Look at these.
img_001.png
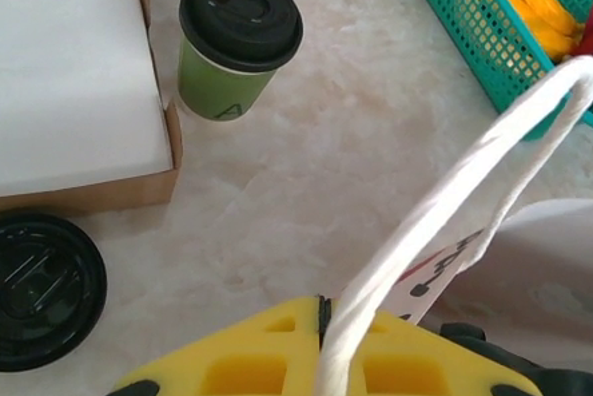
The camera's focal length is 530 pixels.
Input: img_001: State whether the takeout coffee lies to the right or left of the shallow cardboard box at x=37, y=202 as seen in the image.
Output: right
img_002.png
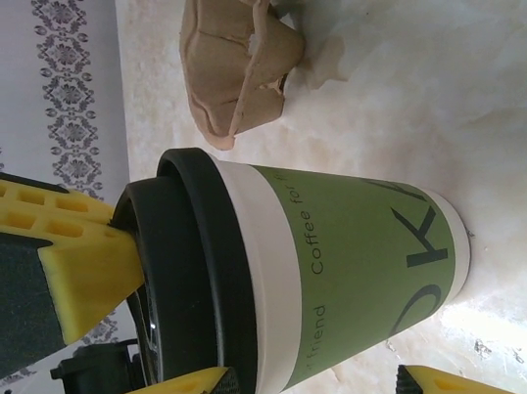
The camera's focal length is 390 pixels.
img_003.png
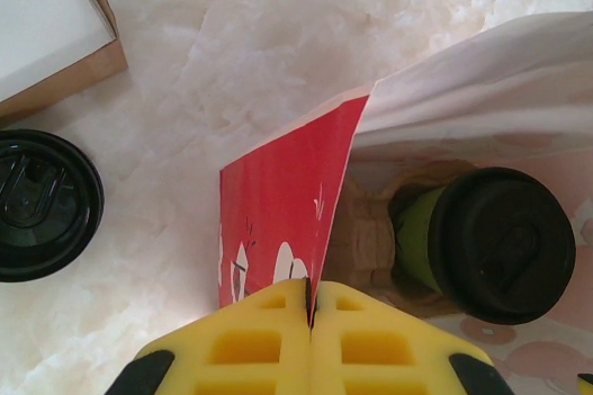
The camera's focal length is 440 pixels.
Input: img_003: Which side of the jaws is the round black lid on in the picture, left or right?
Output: right
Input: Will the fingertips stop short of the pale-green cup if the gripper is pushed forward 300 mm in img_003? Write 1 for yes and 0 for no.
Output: 0
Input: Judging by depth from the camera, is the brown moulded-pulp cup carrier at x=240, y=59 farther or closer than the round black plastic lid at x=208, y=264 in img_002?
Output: farther
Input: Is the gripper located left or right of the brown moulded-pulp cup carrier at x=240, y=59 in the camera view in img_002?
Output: right
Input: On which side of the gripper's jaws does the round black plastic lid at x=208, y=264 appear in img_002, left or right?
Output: left
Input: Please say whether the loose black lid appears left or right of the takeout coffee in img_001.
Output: left
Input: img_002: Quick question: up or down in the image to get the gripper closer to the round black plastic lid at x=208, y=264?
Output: up
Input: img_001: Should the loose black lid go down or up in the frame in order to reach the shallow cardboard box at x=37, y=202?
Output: up
